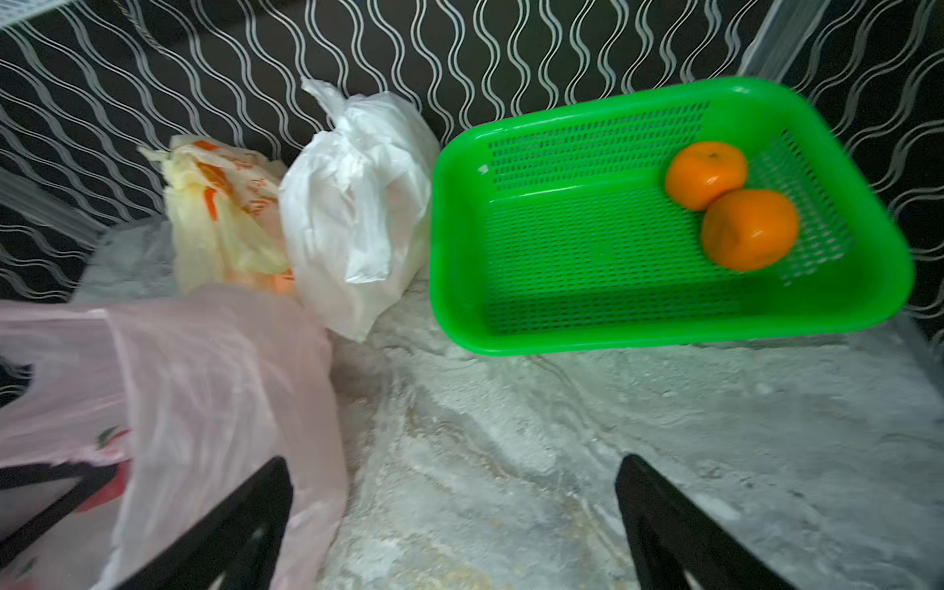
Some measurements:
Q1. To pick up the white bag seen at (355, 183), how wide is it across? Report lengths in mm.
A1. Best guess: 148 mm.

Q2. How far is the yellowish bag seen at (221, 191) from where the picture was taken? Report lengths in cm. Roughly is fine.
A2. Its depth is about 35 cm.

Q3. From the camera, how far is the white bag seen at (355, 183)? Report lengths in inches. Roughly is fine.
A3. Around 13 in.

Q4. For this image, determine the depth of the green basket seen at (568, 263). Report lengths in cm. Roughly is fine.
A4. It's roughly 41 cm from the lens.

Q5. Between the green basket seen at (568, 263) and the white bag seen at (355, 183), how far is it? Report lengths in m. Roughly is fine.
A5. I'd say 0.26 m.

